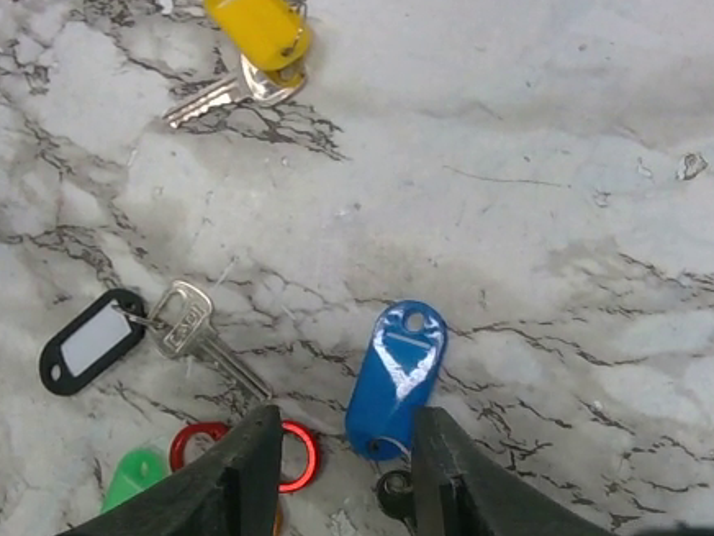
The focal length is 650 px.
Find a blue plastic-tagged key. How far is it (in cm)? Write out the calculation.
Position in the image: (410, 336)
Opposite edges: (370, 458), (421, 304)
Size in the image = sqrt((421 - 370)^2 + (458 - 304)^2) = 162 px
Actual size ≈ 4.8 cm
Distance = focal length * actual size / size in the image = 650 * 4.8 / 162 = 19.3 cm
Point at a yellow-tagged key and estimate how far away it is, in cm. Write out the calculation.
Position in the image: (253, 15)
Opposite edges: (239, 47), (285, 3)
Size in the image = sqrt((285 - 239)^2 + (47 - 3)^2) = 64 px
Actual size ≈ 2.1 cm
Distance = focal length * actual size / size in the image = 650 * 2.1 / 64 = 21.3 cm
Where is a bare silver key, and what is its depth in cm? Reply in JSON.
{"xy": [187, 335], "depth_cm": 21.5}
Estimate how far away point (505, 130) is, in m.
0.192
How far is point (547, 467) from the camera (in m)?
0.182
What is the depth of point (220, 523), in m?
0.088
